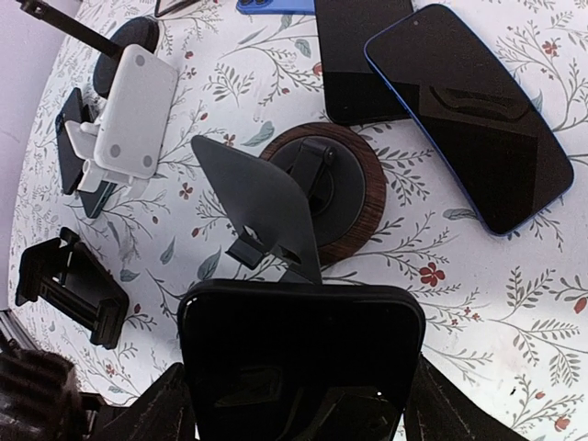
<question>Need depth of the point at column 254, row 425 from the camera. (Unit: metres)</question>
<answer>0.087 m.</answer>
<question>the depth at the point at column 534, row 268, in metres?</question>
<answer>0.144 m.</answer>
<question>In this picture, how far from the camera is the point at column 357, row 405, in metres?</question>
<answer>0.085 m.</answer>
